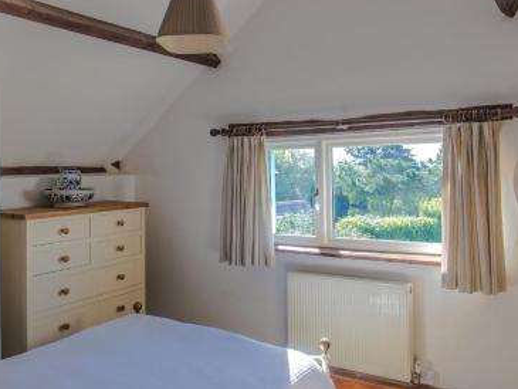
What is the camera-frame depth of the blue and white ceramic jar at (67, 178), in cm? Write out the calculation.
Edge pixels: (55, 178), (81, 178)
Actual span across the line of sight ≈ 20.3 cm
Apparent span = 81 - 55 = 26 px
Focal length ≈ 470 px
Depth = focal length * actual span / apparent span = 470 * 20.3 / 26 = 367.0 cm
